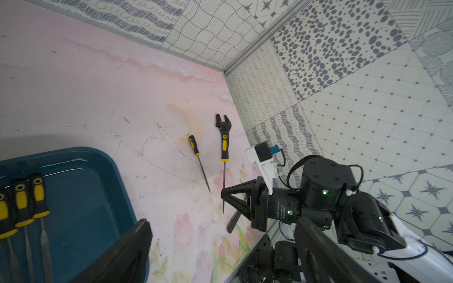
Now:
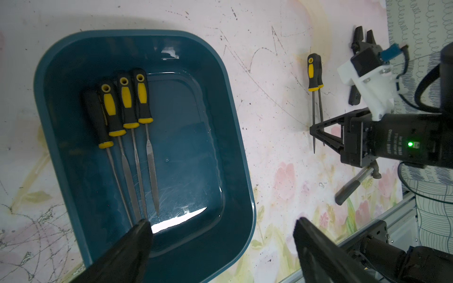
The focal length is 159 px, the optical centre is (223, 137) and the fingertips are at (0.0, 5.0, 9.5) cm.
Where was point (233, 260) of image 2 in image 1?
out of view
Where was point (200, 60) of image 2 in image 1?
[95, 160]
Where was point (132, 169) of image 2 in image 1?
[22, 264]
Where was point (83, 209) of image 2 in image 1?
out of view
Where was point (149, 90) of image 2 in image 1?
[47, 187]
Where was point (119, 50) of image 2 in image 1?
[16, 166]
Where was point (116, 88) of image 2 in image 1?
[9, 195]
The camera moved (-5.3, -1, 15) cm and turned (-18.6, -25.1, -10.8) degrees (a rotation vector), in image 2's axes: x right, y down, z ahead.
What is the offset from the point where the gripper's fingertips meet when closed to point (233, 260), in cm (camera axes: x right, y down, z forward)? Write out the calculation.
Match in image 1: out of view, so can't triangulate
Estimated depth ≈ 17.9 cm
Right of the camera ≈ 1.1 cm
Down from the camera ≈ 13.0 cm
Offset = (right, down, depth) - fingertips = (1.1, 13.0, 17.9) - (0.0, 5.0, 9.5) = (1.1, 8.0, 8.4) cm
Would the fingertips close on that exact spot? no
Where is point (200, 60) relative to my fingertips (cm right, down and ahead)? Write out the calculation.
Match in image 1: (95, 160)
Lens distortion: small, but non-square pixels can throw off triangulation
Estimated depth ≈ 19.5 cm
Right of the camera ≈ -2.7 cm
Down from the camera ≈ -8.8 cm
Offset = (right, down, depth) - fingertips = (-2.7, -8.8, 19.5) - (0.0, 5.0, 9.5) = (-2.7, -13.8, 10.0) cm
Would the fingertips close on that exact spot? no
